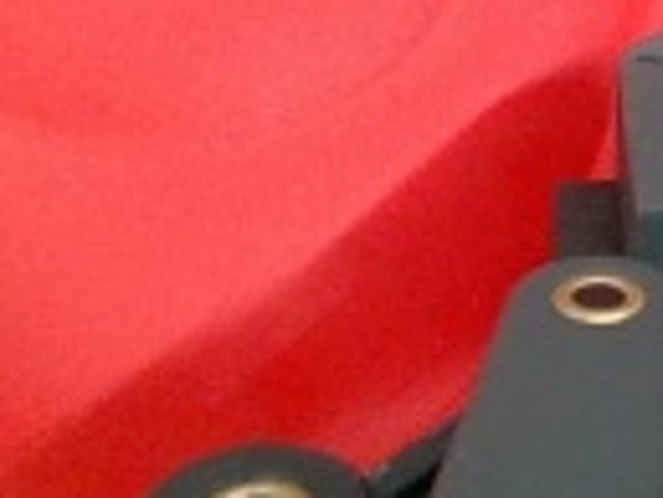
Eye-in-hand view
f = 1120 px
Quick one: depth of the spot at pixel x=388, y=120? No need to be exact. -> 13 cm
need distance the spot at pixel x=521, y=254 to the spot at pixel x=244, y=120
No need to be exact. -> 3 cm
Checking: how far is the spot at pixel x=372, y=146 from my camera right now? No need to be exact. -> 13 cm
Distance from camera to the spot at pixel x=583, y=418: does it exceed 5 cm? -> Yes
